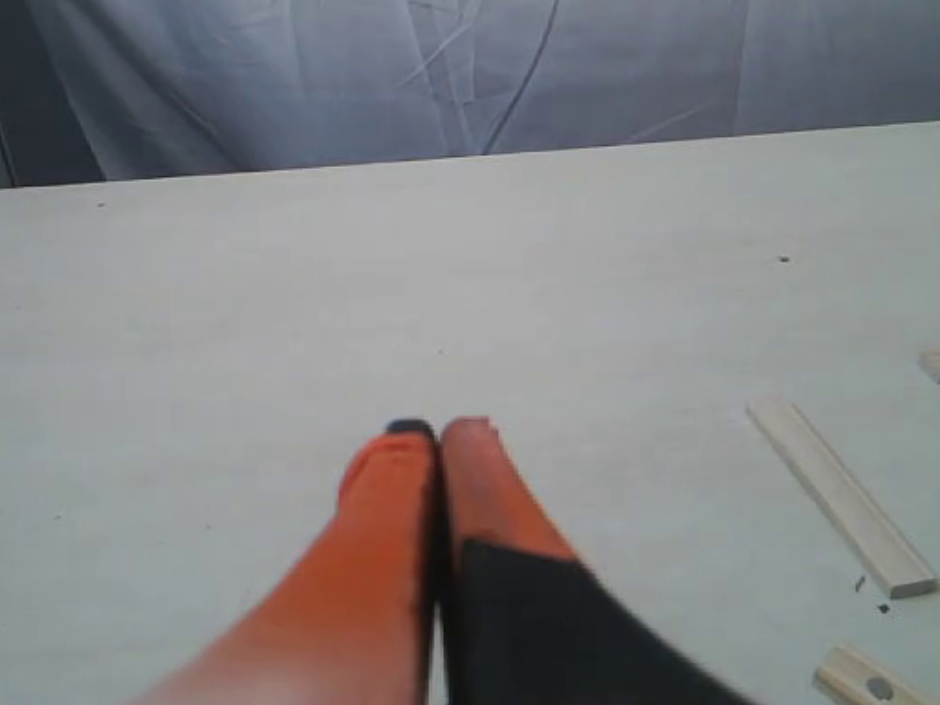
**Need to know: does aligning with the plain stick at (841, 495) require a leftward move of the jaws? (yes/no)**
no

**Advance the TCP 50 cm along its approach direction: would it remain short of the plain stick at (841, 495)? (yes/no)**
no

